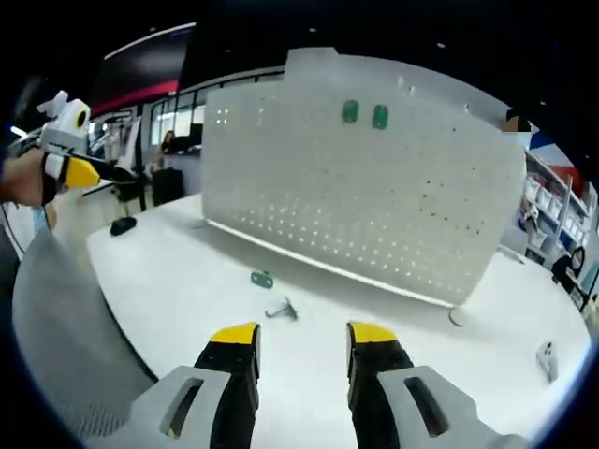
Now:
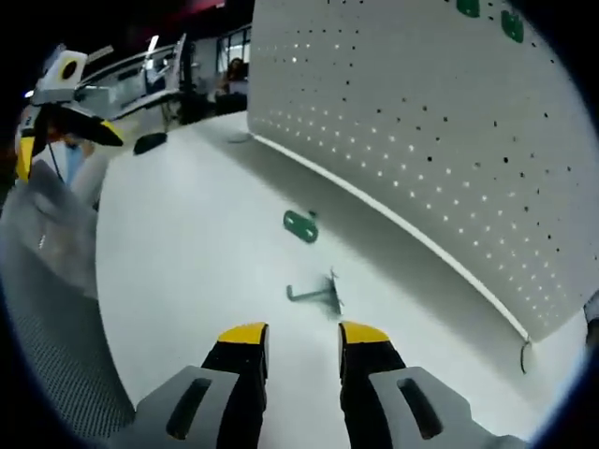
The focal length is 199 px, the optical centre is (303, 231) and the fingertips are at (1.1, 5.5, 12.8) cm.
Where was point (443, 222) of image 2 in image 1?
[370, 265]
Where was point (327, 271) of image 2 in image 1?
[283, 300]
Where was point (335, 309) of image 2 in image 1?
[293, 318]
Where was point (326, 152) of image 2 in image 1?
[269, 231]
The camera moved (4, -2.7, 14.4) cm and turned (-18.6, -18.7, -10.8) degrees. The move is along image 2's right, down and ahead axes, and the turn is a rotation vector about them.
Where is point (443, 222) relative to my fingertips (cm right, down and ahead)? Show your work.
In image 1: (370, 265)
Lens distortion: too large to triangulate
Estimated depth: about 19.8 cm
Right of the camera: about 17.0 cm
Down from the camera: about -1.1 cm
From the fingertips = (right, down, depth) - fingertips = (17.0, -1.1, 19.8) - (1.1, 5.5, 12.8) = (15.9, -6.6, 7.0) cm
Is that point where the fingertips would close? no
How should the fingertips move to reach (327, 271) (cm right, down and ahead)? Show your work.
In image 1: (283, 300)
Lens distortion: too large to triangulate
Estimated depth: about 18.7 cm
Right of the camera = (x - centre x) * depth / focal length = (327 - 303) * 18.7 / 199 = 2.3 cm
Down from the camera = (y - centre y) * depth / focal length = (271 - 231) * 18.7 / 199 = 3.8 cm
From the fingertips = (right, down, depth) - fingertips = (2.3, 3.8, 18.7) - (1.1, 5.5, 12.8) = (1.2, -1.7, 5.9) cm
Is that point where the fingertips would close? no
